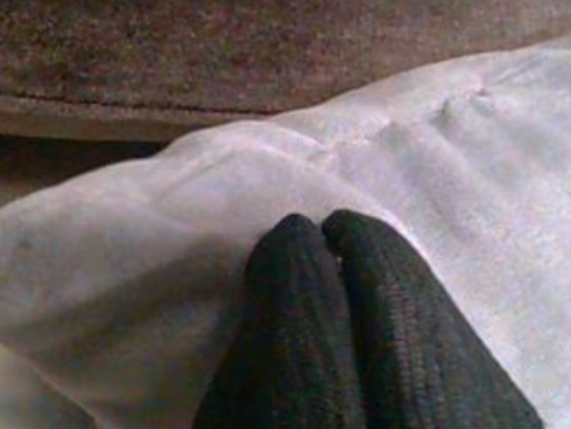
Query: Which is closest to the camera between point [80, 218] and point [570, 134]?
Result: point [80, 218]
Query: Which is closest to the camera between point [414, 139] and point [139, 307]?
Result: point [139, 307]
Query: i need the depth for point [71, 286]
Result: approximately 105 millimetres
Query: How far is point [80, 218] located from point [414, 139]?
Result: approximately 63 millimetres
